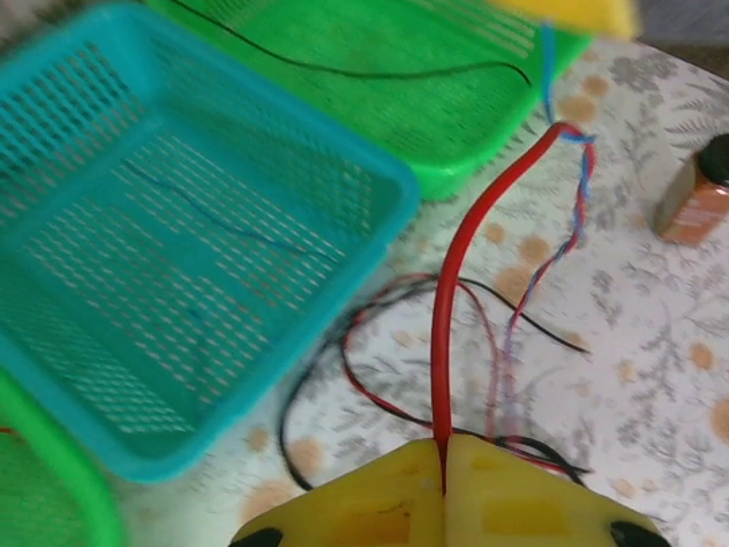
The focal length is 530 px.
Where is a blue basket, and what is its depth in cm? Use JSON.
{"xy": [193, 220], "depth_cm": 47.8}
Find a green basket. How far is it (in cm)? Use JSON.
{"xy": [369, 11], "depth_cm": 59.8}
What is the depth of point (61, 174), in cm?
48.0
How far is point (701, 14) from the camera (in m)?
0.097
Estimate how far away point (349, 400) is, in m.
0.412
